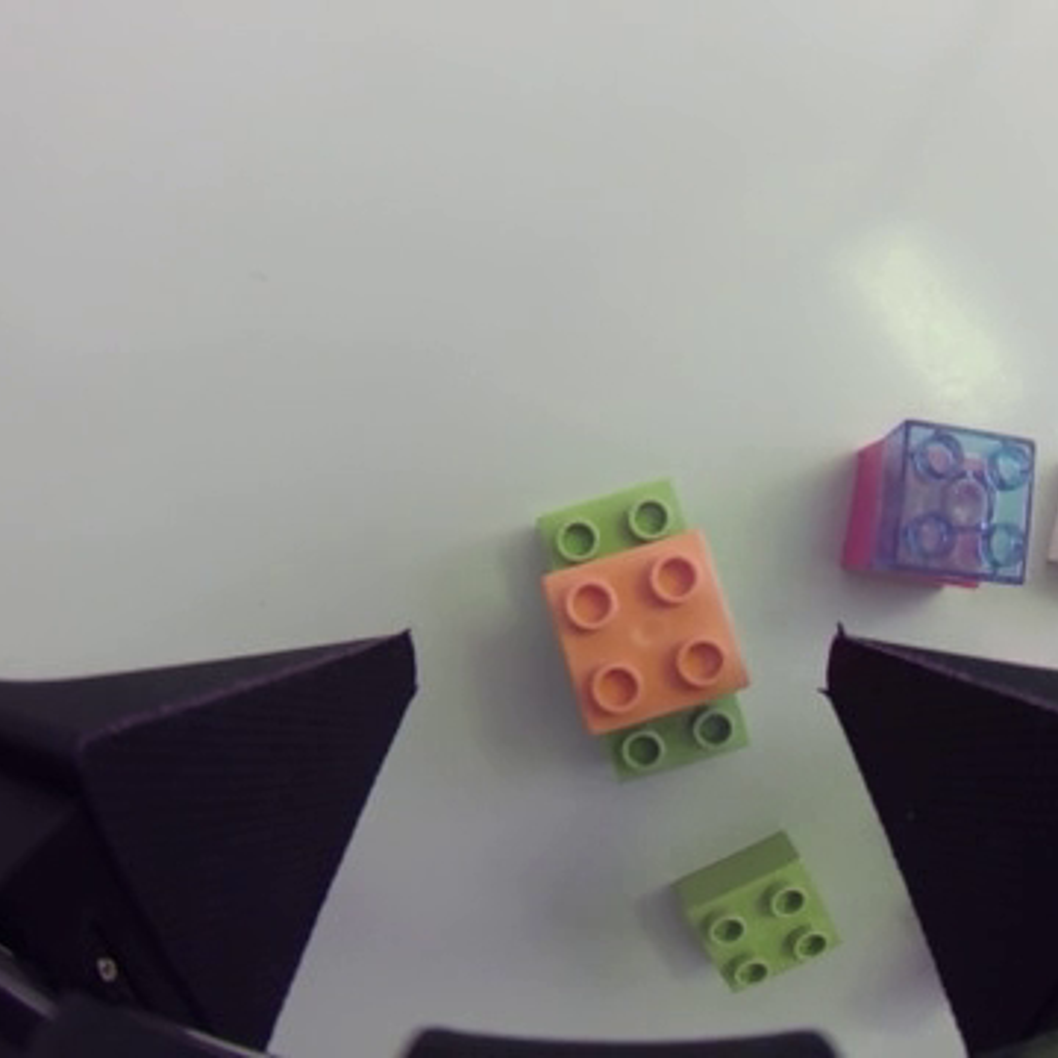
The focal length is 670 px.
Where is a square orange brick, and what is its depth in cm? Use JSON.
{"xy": [636, 603], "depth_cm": 12.5}
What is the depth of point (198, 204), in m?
0.176
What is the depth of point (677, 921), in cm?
15.0
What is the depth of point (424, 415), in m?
0.166
